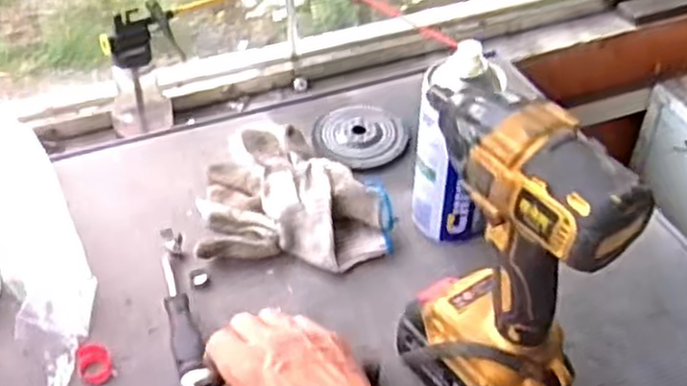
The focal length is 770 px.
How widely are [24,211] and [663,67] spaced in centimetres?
82.4

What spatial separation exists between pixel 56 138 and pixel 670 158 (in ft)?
2.581

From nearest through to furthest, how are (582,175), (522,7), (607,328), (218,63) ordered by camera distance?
(582,175) < (607,328) < (218,63) < (522,7)

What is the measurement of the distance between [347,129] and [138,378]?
0.329 metres

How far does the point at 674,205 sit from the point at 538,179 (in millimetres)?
752

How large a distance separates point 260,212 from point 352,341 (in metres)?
0.143

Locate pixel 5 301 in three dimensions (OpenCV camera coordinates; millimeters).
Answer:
(-284, 90, 632)

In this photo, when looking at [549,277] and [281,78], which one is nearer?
[549,277]

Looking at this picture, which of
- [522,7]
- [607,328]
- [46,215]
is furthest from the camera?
[522,7]

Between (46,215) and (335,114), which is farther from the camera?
(335,114)

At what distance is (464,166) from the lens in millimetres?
436

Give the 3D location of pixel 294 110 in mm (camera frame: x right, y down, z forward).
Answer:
(-53, -88, 821)

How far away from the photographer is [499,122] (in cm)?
42.0

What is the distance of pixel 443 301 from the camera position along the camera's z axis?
534 millimetres

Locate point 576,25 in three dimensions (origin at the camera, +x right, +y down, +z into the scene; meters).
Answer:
(0.304, -0.219, 1.014)

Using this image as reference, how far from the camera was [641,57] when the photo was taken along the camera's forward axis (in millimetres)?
1019

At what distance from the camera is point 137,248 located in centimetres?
67.8

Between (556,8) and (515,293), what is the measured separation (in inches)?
25.56

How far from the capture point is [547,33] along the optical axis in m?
1.005

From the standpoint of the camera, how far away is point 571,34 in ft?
3.246

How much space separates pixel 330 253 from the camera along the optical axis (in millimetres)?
651

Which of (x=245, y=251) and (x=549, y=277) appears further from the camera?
(x=245, y=251)

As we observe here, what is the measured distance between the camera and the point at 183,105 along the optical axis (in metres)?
0.877
